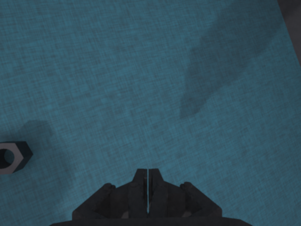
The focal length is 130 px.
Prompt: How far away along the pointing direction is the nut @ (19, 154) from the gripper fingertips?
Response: Roughly 0.4 in.

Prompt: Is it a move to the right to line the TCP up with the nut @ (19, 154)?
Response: No.

